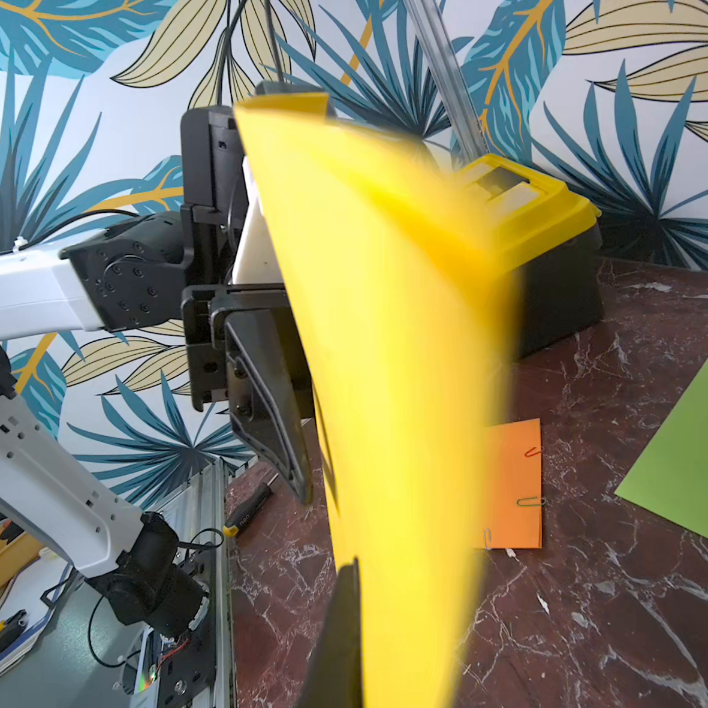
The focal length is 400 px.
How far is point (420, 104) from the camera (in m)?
0.735
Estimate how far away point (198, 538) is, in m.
0.649
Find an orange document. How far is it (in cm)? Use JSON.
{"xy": [513, 528], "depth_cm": 39.0}
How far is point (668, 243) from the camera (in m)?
0.549
